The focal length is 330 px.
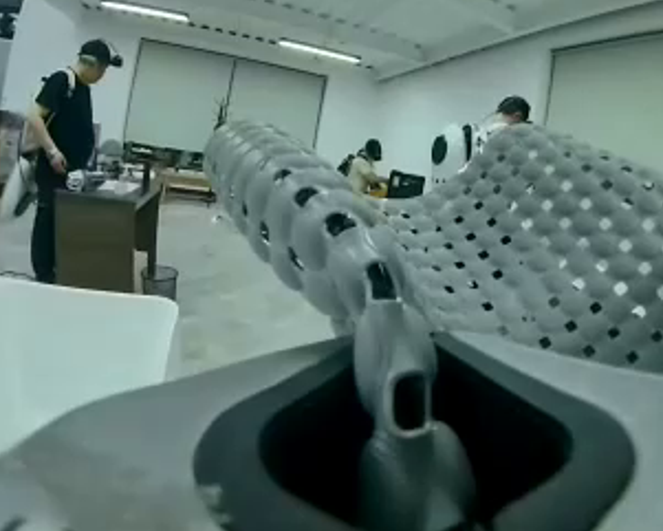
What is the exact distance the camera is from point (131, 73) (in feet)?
13.943

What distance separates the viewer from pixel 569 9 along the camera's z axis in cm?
163.3

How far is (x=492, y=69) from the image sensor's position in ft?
8.920

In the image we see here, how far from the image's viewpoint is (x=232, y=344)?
191.3 centimetres

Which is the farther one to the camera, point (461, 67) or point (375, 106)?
point (375, 106)

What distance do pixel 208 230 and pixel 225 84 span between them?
2336 mm

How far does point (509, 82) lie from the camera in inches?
100.64

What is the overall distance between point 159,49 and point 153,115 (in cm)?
100.1

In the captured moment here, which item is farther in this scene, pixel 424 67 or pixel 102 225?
pixel 424 67

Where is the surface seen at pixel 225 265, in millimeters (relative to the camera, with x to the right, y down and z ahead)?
(-911, 20, 2949)

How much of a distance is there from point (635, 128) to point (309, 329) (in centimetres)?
269.4

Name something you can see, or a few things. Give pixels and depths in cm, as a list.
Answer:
- dark cabinet [102,232]: 164.0 cm

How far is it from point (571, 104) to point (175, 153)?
17.068 feet

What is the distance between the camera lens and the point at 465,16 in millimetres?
2456

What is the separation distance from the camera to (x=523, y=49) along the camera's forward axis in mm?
2319

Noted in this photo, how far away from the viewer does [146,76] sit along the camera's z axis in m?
4.239

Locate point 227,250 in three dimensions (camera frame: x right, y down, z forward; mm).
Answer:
(-1014, -127, 3329)
